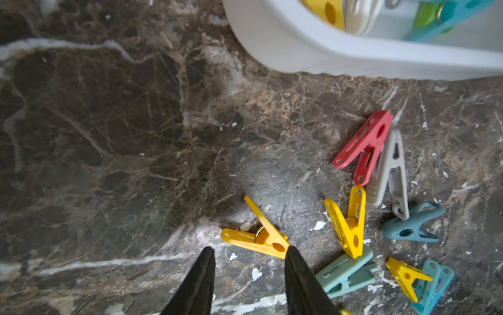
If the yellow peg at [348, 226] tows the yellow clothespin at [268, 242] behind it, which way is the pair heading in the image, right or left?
Right.

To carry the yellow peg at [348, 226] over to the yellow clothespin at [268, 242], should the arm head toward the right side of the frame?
No.

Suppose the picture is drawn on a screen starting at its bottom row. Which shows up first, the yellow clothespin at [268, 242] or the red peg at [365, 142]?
The yellow clothespin.

